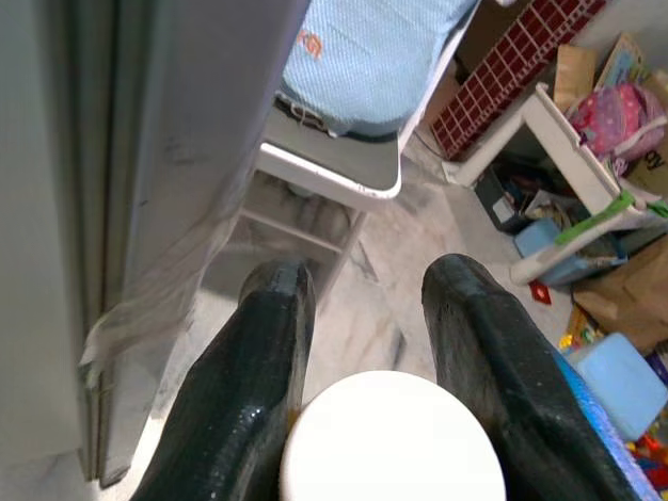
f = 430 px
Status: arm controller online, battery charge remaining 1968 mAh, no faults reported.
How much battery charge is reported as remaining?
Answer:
The remaining battery charge is reported as 1968 mAh.
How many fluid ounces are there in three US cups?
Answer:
Three US cups hold 24 US fluid ounces.
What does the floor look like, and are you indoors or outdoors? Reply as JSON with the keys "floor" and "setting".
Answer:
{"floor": "pale, marble-like", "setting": "indoors"}
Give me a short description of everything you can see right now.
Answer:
A smooth, round white object sits between your two black gripper fingers, in a cluttered room. A white-framed seat with a light blue textured covering is ahead, next to a grey panel on the left. On the right are a dark red lattice-patterned item, a white table with things piled on and under it, and a jumble of colourful items.
Compute the depth of the surface at 351,168 in camera coordinates. A rough figure will do.
Answer:
67 cm
Is the point located at 394,445 further away from the camera than the surface at 384,292? (yes/no)
Answer:
no
Nearer to camera: the surface at 333,224, or the surface at 354,171?
Answer:
the surface at 354,171
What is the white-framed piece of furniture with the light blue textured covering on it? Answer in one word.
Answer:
Chair
